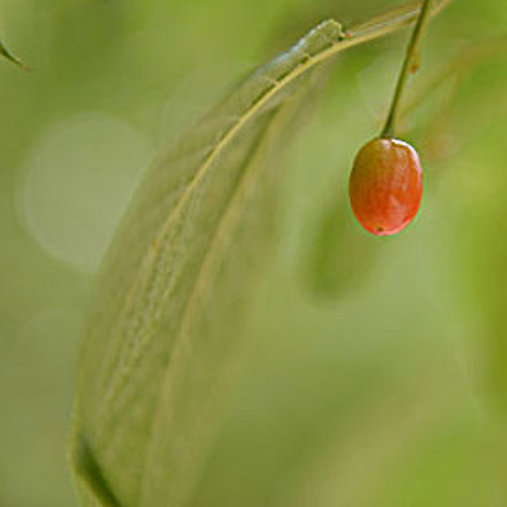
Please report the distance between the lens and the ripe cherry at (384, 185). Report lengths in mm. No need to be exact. ~174 mm
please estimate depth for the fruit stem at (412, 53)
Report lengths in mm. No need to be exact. ~177 mm
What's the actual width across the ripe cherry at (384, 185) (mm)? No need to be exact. ~9 mm
